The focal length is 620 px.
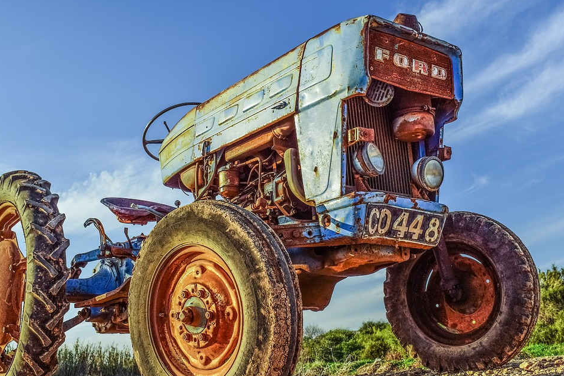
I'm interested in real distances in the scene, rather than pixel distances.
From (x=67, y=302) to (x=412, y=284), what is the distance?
10.6 feet

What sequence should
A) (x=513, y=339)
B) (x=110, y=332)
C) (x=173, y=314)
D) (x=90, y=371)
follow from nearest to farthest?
(x=173, y=314) < (x=513, y=339) < (x=110, y=332) < (x=90, y=371)

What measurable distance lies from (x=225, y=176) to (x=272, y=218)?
2.13 ft

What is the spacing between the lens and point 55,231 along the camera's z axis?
5778mm

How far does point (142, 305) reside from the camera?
445cm

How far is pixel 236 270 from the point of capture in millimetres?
3755

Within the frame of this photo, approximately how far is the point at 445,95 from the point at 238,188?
199 cm

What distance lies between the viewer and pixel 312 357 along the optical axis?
1271 centimetres

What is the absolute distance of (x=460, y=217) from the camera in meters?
5.70

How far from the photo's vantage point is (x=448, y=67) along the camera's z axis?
5434 mm

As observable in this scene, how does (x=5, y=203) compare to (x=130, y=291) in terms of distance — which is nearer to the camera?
(x=130, y=291)

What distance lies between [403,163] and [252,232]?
6.79ft

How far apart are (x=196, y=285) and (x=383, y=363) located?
393 cm

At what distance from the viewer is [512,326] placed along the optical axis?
5179 mm

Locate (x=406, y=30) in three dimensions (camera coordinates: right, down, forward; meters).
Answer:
(1.02, -1.29, 5.05)

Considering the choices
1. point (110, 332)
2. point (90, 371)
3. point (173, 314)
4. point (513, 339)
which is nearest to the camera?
point (173, 314)

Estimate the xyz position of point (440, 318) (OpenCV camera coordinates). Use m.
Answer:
(1.48, 1.22, 5.81)

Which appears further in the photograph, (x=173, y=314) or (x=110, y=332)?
(x=110, y=332)

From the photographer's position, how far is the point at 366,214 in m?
4.49

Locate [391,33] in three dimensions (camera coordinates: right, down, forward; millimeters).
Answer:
(893, -1256, 4996)

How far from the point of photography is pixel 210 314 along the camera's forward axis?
157 inches

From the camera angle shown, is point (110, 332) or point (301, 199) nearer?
point (301, 199)

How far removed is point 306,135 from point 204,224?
1.27 m
